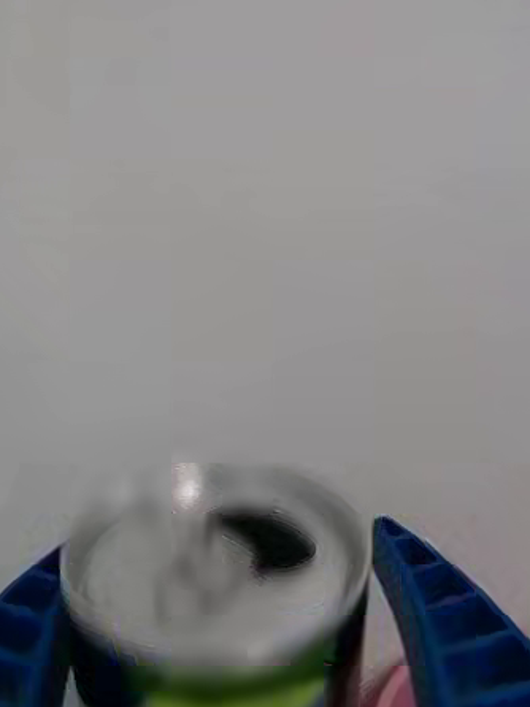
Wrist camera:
### Depth reading at the spot at pixel (373,186)? Answer in cm. Round it.
20 cm

### What distance separates the spot at pixel (521,76) from the camera? Answer in cm. Round it.
21 cm

### Find the depth of the spot at pixel (424,7). Answer in cm. Round it.
19 cm

### Tell me the distance from the viewpoint to the spot at pixel (10,198). Answer in cm. Round it.
16 cm

### Is the spot at pixel (203,436) more than 40 cm from where the picture was taken? (yes/no)
No

